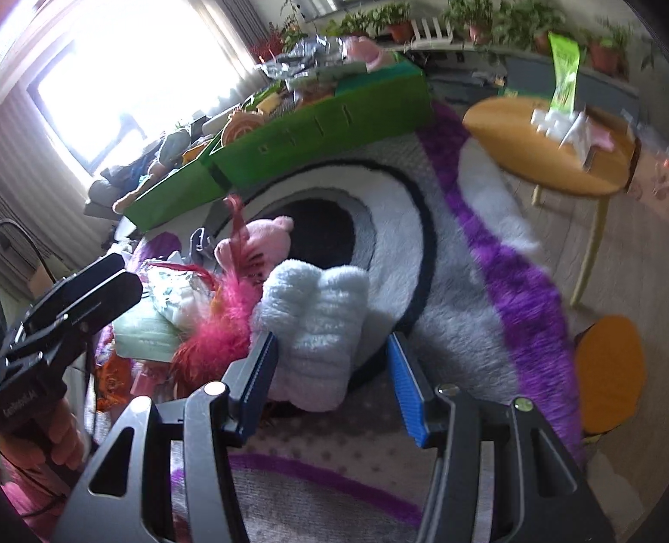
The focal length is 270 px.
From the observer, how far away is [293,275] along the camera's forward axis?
0.13 meters

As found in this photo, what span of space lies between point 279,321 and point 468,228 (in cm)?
13.6

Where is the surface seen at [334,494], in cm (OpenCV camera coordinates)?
(0.0, 11.9, 10.4)

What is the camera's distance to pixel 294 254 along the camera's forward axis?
0.710ft

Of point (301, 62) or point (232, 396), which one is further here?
point (301, 62)

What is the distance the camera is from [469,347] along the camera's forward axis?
0.403 ft

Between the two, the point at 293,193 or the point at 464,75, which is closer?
the point at 293,193

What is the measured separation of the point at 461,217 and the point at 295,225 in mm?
143

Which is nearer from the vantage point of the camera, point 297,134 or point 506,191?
point 506,191

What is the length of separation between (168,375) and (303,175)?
0.25 meters

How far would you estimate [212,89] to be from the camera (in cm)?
193.6

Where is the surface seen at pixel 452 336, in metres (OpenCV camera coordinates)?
(0.064, 0.035, 0.130)

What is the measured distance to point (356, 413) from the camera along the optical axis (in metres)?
0.13

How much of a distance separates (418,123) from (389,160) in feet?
0.22

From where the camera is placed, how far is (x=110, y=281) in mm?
93

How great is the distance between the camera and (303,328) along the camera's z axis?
117mm

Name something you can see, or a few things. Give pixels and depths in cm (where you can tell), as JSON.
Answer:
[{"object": "pink pig", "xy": [259, 243], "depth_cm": 18.3}, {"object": "green pouch", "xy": [563, 72]}, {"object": "orange stool", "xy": [606, 374]}, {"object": "white fluffy plush", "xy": [318, 317], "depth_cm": 11.9}, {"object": "round wooden table", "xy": [547, 162], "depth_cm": 29.7}]

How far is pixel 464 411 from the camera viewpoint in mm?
65
